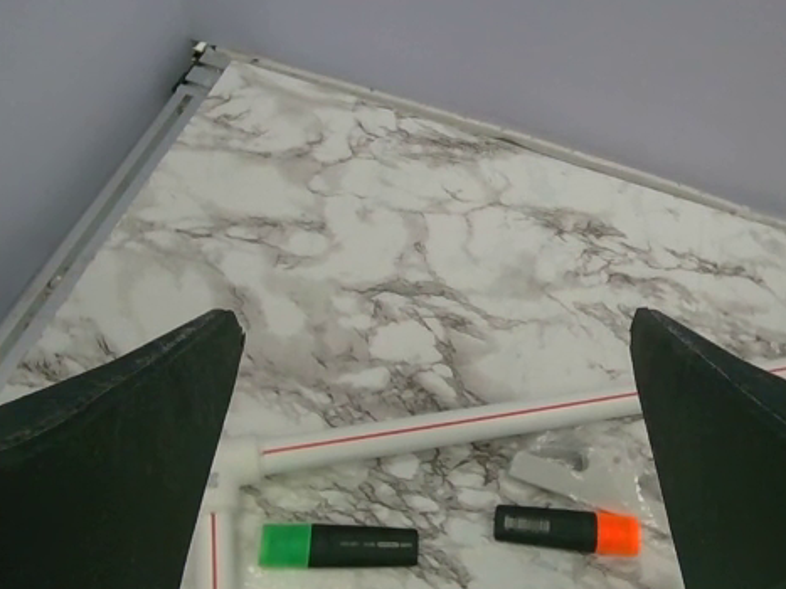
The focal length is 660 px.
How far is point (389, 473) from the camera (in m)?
0.48
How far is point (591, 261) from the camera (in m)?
0.62
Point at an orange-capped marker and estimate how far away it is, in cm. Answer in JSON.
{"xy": [568, 527], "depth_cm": 46.7}
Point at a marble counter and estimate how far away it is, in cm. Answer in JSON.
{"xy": [426, 217], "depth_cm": 61.4}
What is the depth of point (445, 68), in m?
0.66
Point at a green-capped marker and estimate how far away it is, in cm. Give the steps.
Location: (339, 547)
Opposite edges: (261, 546), (418, 546)
Size in the image = 418 - 261 = 157 px
Physical size ≈ 10.3 cm
Distance = focal length * physical size / size in the image = 660 * 10.3 / 157 = 43.3 cm
